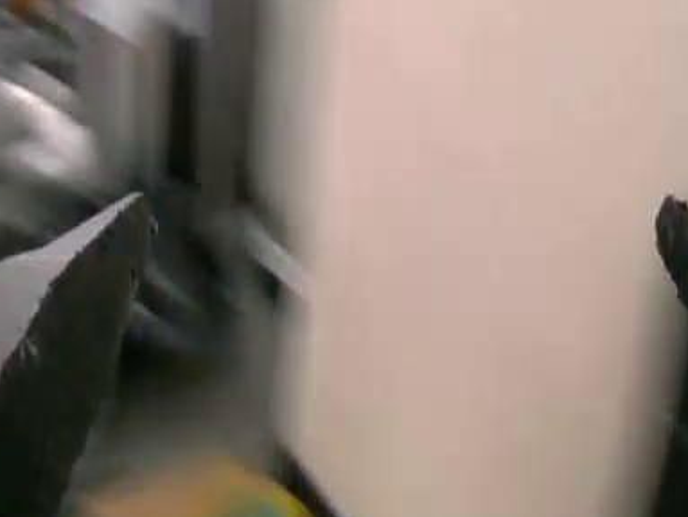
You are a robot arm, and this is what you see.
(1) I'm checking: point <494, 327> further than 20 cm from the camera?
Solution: yes
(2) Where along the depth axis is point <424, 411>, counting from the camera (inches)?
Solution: 20.9 in
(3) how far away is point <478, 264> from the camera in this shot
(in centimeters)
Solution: 46.2 cm
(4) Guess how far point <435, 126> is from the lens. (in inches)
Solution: 18.7 in
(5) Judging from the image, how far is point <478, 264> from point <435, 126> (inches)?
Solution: 3.6 in
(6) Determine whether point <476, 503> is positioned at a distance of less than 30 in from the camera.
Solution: yes
